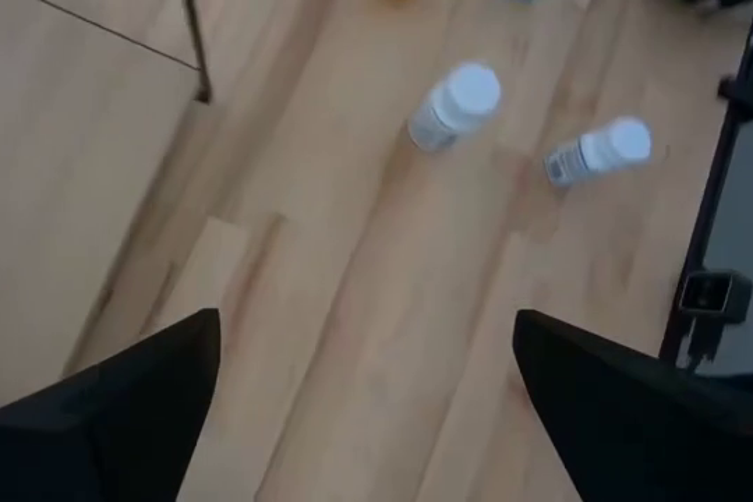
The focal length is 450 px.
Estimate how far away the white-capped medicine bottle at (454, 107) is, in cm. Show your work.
Real span: about 5.0 cm
Edge pixels: (434, 87), (476, 129)
Apparent span = sqrt((476 - 434)^2 + (129 - 87)^2) = 59 px
Depth = focal length * real span / apparent span = 450 * 5.0 / 59 = 38.1 cm
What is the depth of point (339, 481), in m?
0.40
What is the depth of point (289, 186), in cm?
42.4
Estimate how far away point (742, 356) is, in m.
0.45
